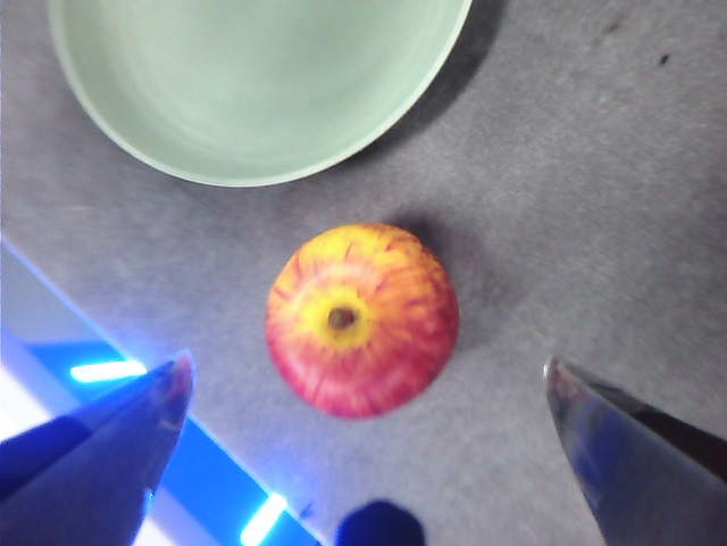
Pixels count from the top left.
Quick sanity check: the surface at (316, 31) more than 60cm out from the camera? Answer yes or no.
No
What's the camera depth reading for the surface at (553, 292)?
21.8cm
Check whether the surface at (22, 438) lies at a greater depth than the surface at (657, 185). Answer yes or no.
No
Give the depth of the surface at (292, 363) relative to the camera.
17.6cm
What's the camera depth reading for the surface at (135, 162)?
25.9cm
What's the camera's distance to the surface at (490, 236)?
22.4cm
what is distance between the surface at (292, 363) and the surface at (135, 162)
15.1cm
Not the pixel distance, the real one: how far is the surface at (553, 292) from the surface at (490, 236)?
3.6cm
